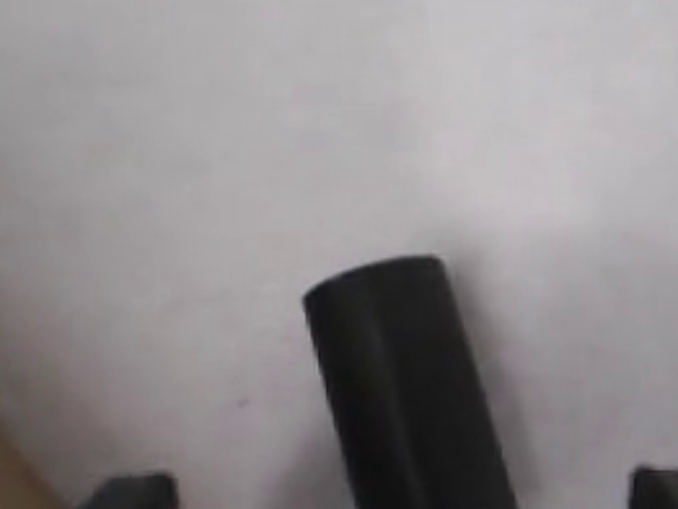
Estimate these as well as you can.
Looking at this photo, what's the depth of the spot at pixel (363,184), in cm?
18.6
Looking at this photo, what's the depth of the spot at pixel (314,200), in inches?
7.3
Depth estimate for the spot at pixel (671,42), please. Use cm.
18.5
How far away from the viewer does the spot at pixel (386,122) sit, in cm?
18.7
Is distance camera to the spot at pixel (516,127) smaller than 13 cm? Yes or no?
no
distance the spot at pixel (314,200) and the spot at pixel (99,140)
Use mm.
34
